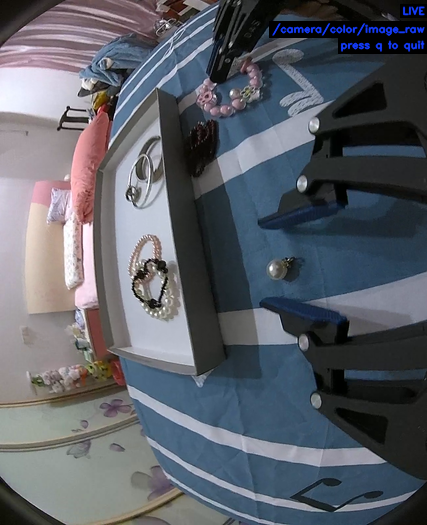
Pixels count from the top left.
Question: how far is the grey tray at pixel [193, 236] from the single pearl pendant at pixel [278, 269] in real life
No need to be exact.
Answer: 7 centimeters

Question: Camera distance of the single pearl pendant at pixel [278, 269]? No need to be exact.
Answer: 12 centimeters

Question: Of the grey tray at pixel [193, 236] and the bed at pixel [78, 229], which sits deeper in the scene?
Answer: the bed

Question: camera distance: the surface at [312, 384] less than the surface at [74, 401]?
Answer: yes

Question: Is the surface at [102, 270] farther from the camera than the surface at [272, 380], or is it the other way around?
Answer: the surface at [102, 270]

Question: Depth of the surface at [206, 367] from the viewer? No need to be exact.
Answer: 14 centimeters

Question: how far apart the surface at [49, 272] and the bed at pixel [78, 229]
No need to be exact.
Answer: 59 centimeters

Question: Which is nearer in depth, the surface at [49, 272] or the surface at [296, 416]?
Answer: the surface at [296, 416]

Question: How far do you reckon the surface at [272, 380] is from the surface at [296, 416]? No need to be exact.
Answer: 4 centimeters

